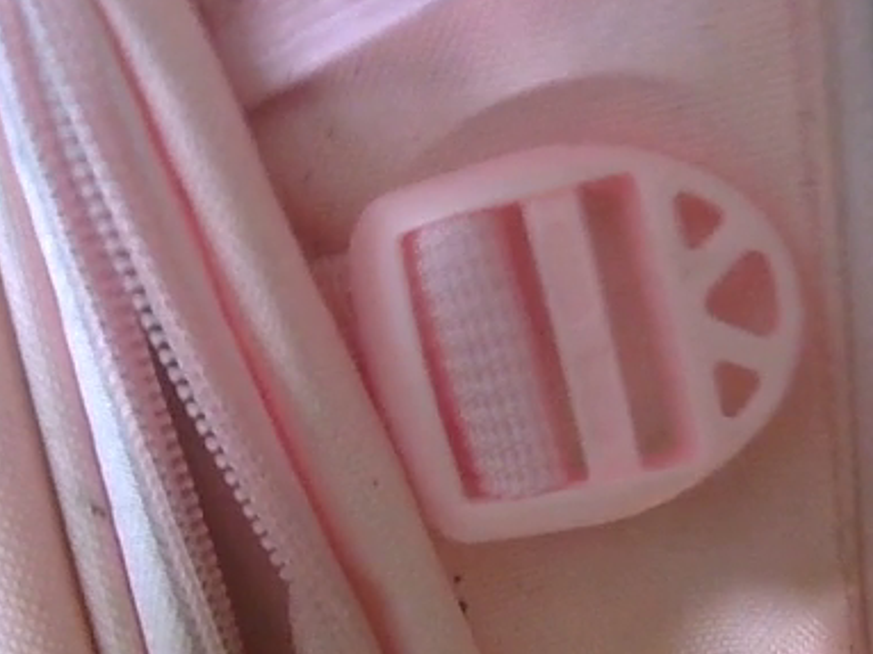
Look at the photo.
Operator: will need to grip the pink strap buckle, how wide is it
Report lengths in inches. Digits only.
Robot: 1.7
Operator: Please report the distance between the lens and the pink strap buckle. Report lengths in inches. Digits only.
Robot: 3.6
